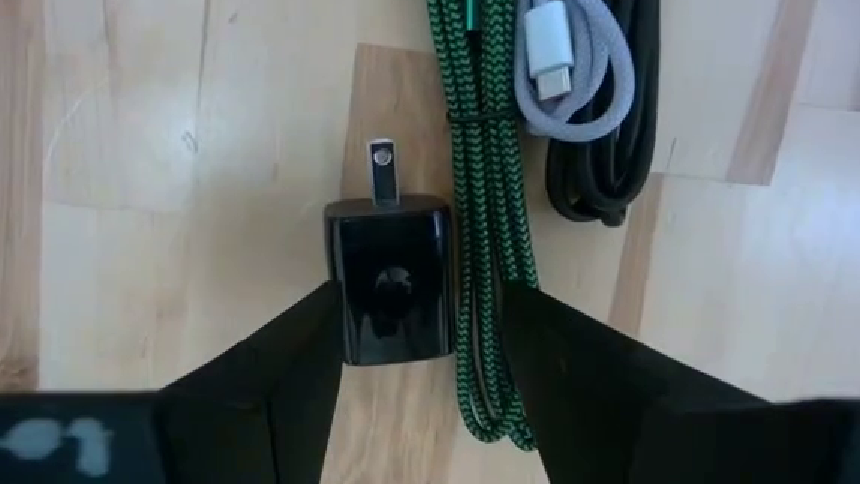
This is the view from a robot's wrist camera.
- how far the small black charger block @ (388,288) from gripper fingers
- 12 millimeters
